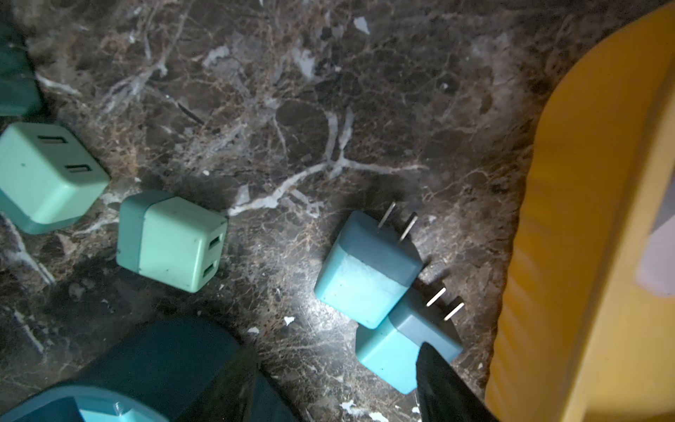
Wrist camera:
(1) how far till the fingertips are even with the light blue plug at (371, 268)
1. 31 mm 2. 15 mm
Solution: 1
(2) What is the two-direction offset between the gripper axis and the light blue plug at (371, 268)? In mm, please.
Solution: Right by 18 mm, then up by 13 mm.
